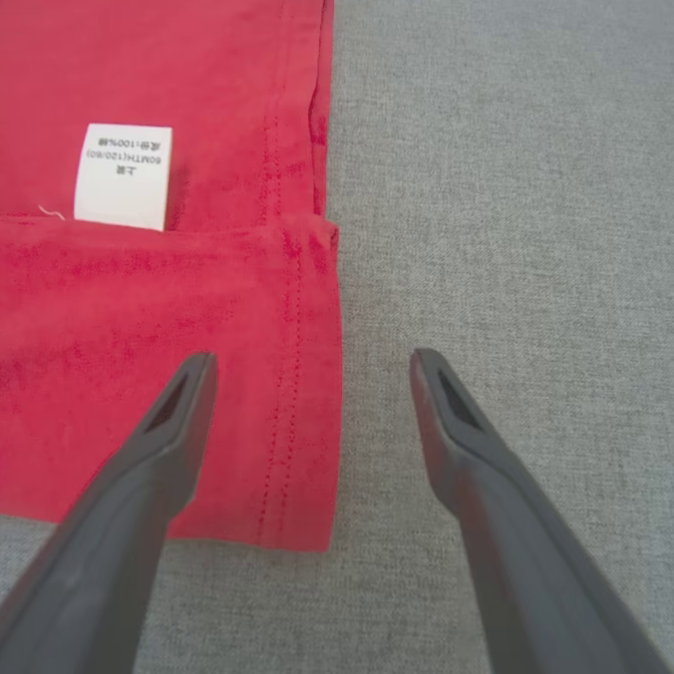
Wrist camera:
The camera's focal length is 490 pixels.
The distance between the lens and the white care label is sixteen centimetres.
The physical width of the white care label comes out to three centimetres.
